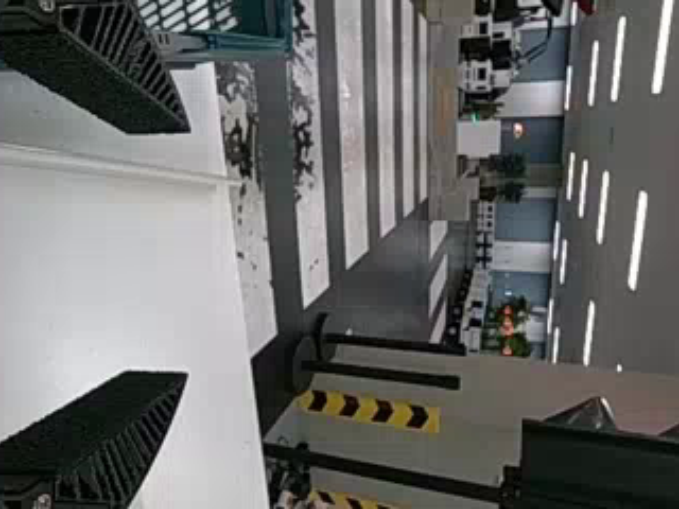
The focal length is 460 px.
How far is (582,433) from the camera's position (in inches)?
58.81

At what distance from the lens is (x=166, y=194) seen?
47.3cm

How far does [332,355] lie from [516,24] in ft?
29.65

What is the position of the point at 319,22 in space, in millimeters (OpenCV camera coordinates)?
(-115, -1337, 2631)

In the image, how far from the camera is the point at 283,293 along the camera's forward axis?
2.40 metres

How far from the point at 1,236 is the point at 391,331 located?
4596 millimetres

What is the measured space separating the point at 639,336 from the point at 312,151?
481.7cm

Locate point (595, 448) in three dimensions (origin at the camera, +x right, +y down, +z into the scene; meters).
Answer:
(0.834, 0.635, 1.470)

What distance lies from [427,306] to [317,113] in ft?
15.73

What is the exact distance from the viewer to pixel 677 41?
4.62 m

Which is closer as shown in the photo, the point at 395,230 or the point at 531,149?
the point at 395,230

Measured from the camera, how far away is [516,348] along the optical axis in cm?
1021.7

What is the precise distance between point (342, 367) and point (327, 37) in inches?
76.48

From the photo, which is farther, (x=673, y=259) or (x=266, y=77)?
(x=673, y=259)

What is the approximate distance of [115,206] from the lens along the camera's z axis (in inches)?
16.30

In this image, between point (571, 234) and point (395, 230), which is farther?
point (571, 234)

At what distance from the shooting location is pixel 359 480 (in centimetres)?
262.3

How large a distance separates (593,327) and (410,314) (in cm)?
414.8

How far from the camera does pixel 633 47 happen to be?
6281 millimetres

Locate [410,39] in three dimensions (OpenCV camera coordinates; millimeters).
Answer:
(763, -2312, 4885)

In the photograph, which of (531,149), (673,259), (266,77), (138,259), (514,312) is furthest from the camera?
(531,149)

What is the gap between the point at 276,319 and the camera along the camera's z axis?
234.3 cm

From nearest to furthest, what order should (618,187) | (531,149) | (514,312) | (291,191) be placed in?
(291,191) → (618,187) → (514,312) → (531,149)
